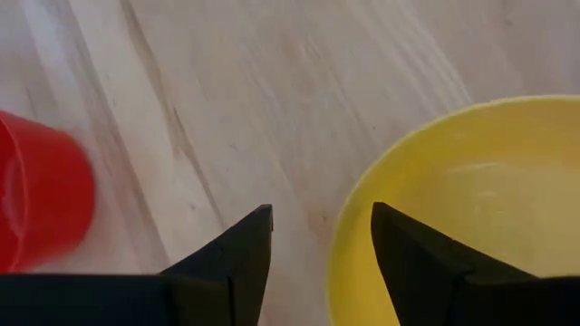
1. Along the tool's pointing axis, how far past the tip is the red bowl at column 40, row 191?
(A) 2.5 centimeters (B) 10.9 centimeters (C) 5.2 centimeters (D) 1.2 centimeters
C
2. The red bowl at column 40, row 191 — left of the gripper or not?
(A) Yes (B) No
A
